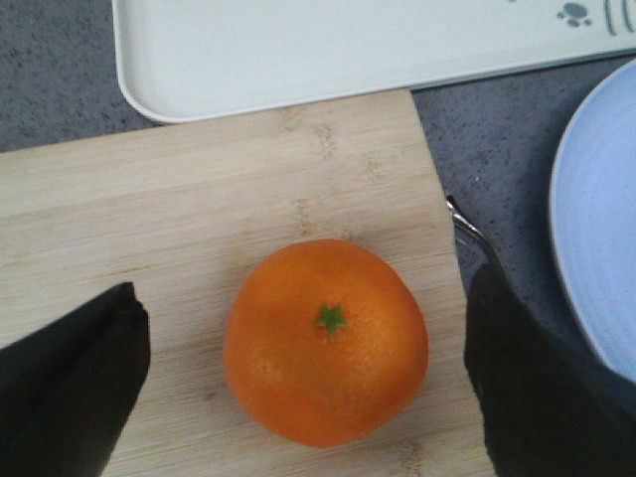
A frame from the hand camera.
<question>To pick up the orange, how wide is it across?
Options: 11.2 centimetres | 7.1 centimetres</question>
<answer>7.1 centimetres</answer>
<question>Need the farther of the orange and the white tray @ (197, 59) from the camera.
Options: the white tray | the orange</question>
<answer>the white tray</answer>
